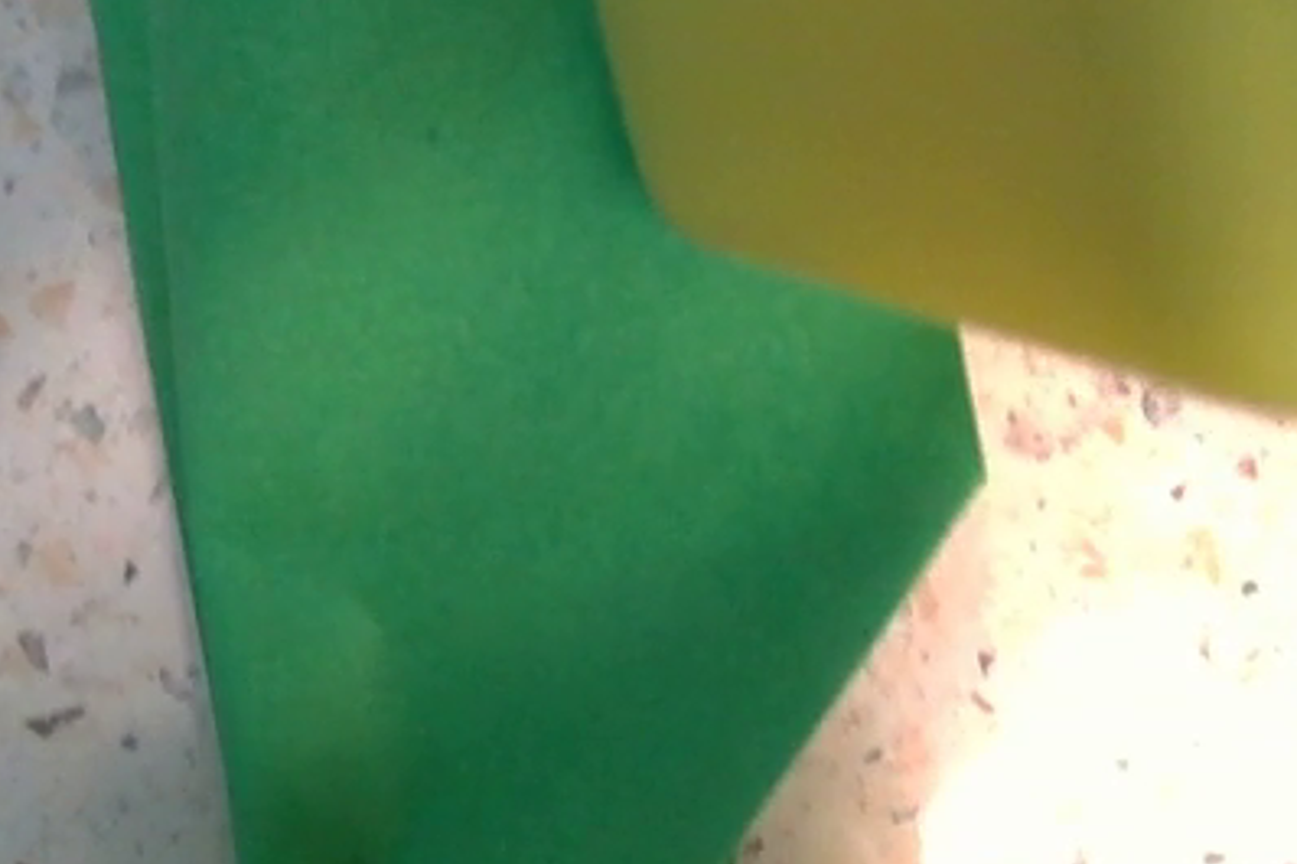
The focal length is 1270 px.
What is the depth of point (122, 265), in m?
0.09
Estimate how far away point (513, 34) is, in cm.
8.9
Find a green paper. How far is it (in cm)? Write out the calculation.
Position in the image: (565, 497)
Edges: (191, 559), (969, 428)
Size in pixels = √((969 - 191)² + (559 - 428)²) = 789 px
True size ≈ 5.8 cm
Depth = focal length × true size / size in pixels = 1270 × 5.8 / 789 = 9.3 cm
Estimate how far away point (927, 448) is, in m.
0.10
